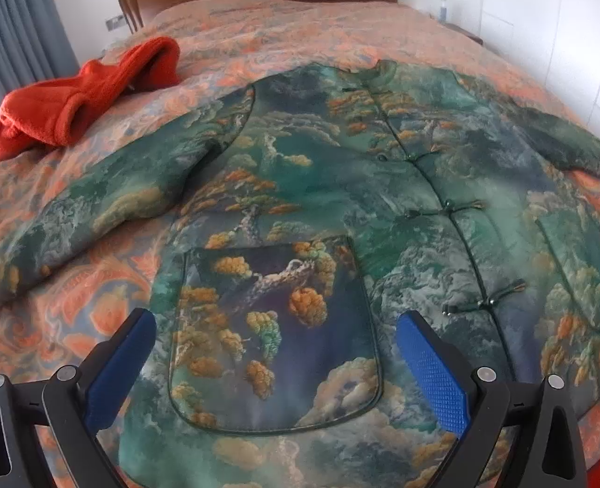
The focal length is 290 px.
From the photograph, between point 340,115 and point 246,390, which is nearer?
point 246,390

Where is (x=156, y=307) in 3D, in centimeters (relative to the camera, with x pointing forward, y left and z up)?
(19.8, 10.9, -5.0)

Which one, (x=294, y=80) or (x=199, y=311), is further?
(x=294, y=80)

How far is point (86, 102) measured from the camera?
406mm

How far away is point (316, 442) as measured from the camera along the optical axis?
0.135 m

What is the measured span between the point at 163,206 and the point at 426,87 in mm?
436

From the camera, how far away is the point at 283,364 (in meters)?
0.165

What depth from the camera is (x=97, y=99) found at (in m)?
0.441

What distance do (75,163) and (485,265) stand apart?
1.891ft

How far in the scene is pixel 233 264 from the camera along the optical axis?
21.0 cm

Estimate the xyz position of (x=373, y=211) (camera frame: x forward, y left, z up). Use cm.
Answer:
(23.8, -6.3, 2.7)

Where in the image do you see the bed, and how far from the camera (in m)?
(57, 308), 0.208 m

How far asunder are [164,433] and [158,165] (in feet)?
0.885

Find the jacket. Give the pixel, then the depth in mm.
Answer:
(324, 210), 243 mm

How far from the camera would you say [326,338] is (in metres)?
0.174

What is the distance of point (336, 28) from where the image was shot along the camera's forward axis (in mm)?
778

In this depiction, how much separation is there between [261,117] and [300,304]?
0.882ft

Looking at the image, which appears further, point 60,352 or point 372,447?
point 60,352

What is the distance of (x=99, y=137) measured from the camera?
1.329 ft
